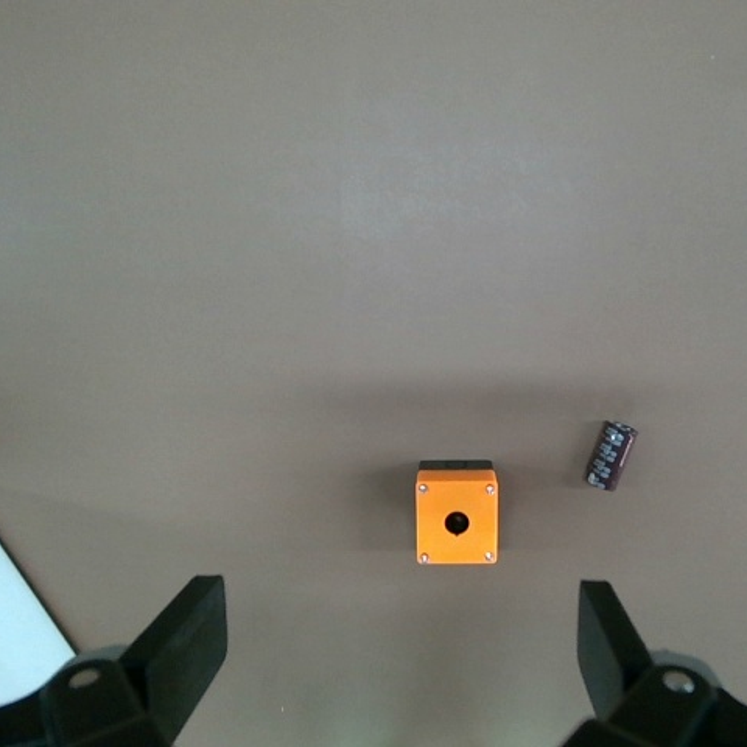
**Question:** The orange box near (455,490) sits on which side of the fingers, left or right?
**Answer:** right

**Question:** Tell me how much farther the gripper must advance to line up with the orange box. Report lengths in mm. Number only.
**Answer:** 361

